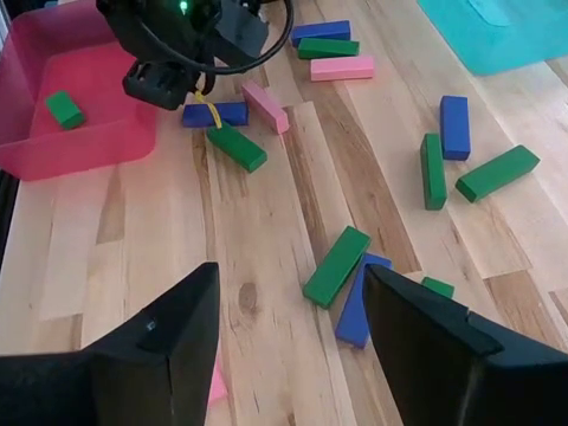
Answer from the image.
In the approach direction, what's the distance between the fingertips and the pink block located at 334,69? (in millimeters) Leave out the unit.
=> 392
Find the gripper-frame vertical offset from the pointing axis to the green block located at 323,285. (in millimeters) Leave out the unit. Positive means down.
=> 115
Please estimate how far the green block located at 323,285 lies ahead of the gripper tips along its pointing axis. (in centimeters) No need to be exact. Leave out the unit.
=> 19
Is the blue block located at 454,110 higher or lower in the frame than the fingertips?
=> higher
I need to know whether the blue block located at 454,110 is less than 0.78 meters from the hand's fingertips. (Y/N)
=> Y
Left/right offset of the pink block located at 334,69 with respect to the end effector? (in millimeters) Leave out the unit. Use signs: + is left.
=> -68
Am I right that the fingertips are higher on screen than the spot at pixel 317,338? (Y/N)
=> Y
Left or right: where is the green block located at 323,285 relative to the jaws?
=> right
